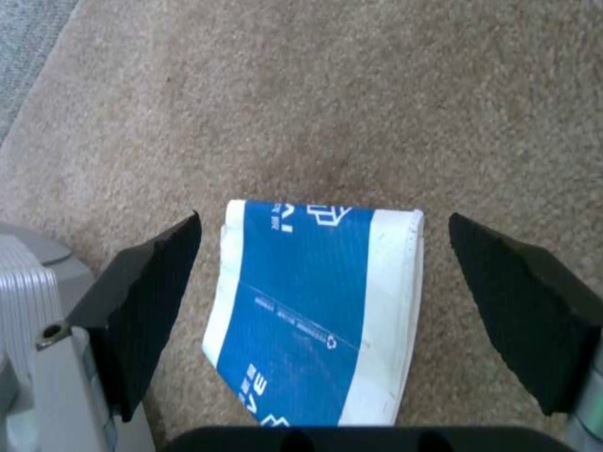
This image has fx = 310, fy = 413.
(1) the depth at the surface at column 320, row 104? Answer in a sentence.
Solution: The camera is separated from the surface at column 320, row 104 by 19.7 cm.
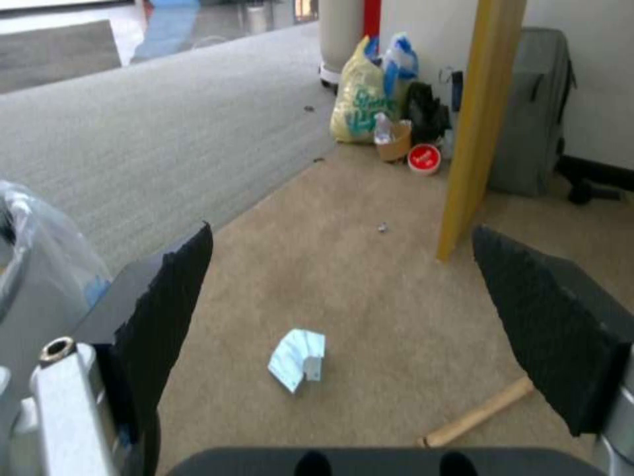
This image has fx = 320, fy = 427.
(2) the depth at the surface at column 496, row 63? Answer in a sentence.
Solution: The camera is separated from the surface at column 496, row 63 by 71.9 cm.
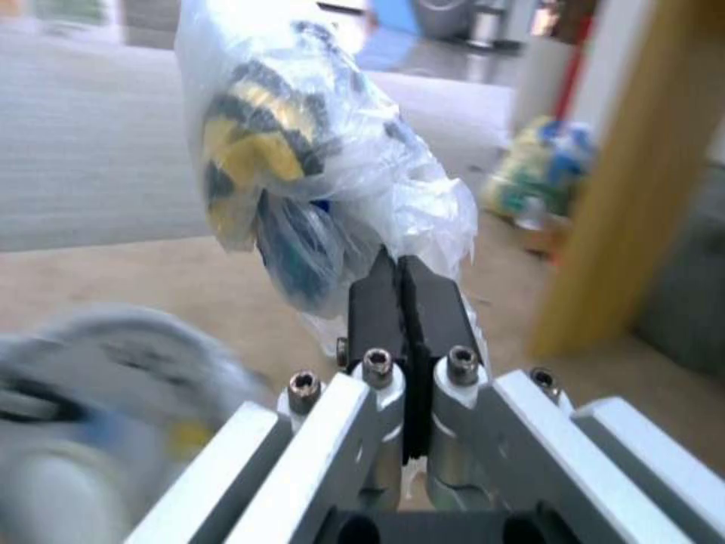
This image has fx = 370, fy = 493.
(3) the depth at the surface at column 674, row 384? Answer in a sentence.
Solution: The camera is separated from the surface at column 674, row 384 by 84.8 cm.
